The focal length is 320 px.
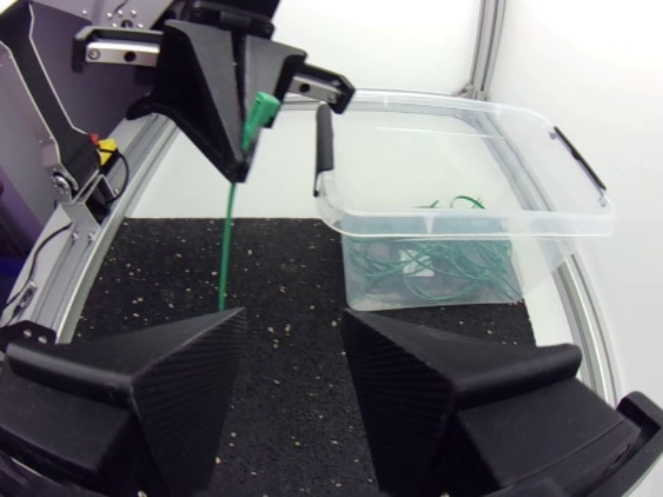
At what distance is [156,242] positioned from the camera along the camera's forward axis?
40.3 centimetres

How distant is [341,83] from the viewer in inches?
6.93

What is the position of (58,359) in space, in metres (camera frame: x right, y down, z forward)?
(-0.052, 0.023, 0.041)

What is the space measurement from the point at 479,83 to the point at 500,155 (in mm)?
373

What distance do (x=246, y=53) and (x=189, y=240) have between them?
341 mm

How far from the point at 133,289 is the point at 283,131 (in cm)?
41.1

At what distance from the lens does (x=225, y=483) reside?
22.4 centimetres

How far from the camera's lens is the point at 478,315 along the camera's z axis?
0.34 metres

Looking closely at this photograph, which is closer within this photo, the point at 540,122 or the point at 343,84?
the point at 343,84

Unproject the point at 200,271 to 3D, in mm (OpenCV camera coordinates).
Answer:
(-165, 30, 376)

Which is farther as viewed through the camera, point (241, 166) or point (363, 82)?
point (363, 82)

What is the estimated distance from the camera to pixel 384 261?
0.27 metres

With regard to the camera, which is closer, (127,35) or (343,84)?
(127,35)

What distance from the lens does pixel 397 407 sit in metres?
0.07

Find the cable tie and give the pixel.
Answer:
(227,236)

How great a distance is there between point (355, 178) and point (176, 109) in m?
0.28

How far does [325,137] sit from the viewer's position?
0.783 feet

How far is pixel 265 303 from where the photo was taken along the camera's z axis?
351 millimetres
